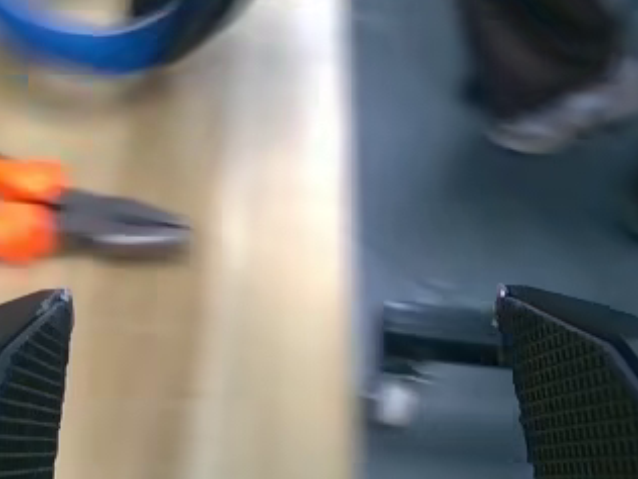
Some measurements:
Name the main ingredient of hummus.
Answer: Chickpeas
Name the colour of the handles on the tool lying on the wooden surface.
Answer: The handles are bright orange.
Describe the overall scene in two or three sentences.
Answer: A blurry view looks down past two dark, ridged gripper jaws onto the edge of a light wooden surface. A hand tool with a dark metal nose lies on the wood, and part of a blue and black ring-shaped object is at the top left. To the right is a dark grey floor, with what looks like someone's shoe and trouser leg near the top.
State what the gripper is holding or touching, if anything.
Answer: Nothing; the jaws are open and empty.
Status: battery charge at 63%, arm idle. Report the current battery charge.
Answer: 63%
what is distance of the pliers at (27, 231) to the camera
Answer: 28.8 centimetres
